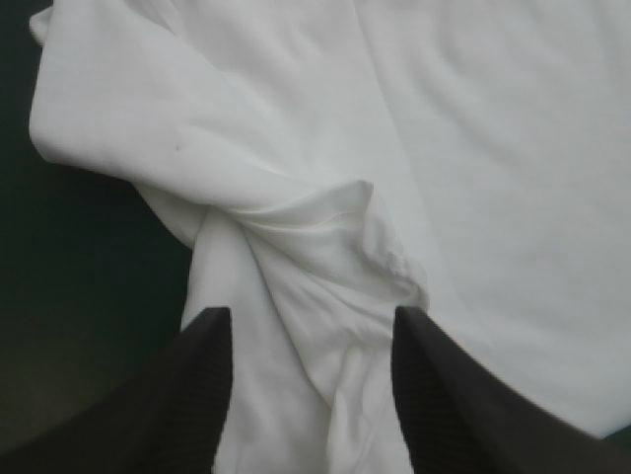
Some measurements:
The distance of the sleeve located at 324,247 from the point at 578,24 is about 191 millimetres.
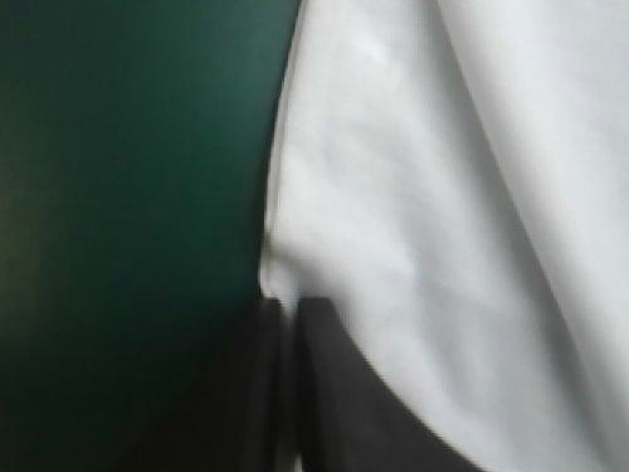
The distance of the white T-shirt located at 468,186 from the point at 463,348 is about 31 millimetres.
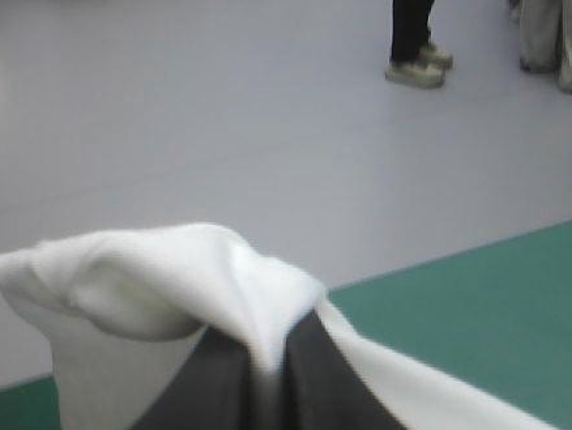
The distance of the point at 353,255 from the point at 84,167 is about 1120 millimetres.
